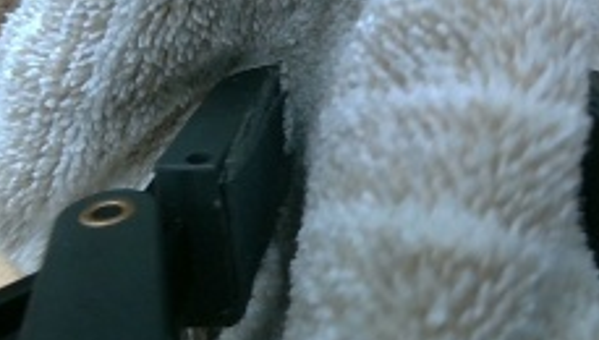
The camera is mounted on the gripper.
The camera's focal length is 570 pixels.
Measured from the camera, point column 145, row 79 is 90 mm away.
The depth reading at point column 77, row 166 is 98 mm.
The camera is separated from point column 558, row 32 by 68 mm.
